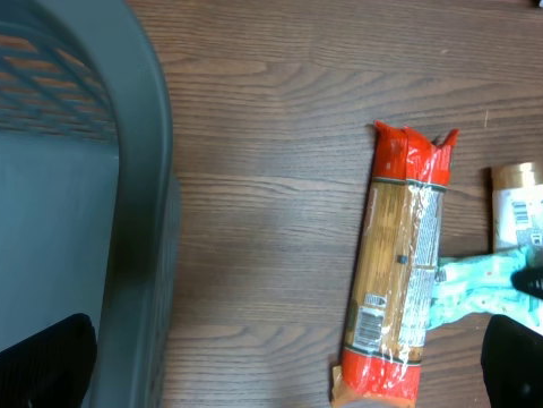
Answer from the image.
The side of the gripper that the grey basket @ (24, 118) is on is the left.
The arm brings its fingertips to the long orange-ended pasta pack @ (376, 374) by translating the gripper 10 cm to the right, 25 cm down and 19 cm forward.
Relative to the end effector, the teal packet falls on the right.
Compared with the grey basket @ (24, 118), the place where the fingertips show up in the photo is lower.
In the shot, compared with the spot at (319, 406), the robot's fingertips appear higher.
